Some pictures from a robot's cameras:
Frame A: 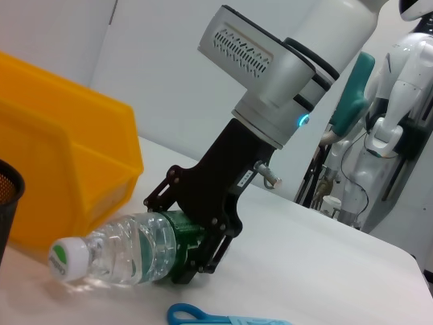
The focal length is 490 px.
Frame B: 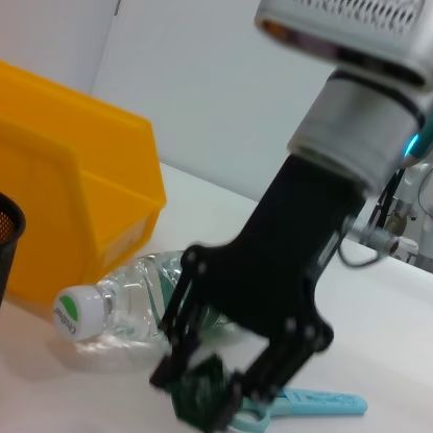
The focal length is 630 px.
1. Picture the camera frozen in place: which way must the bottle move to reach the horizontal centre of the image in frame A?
Right
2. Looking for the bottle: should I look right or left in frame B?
Left
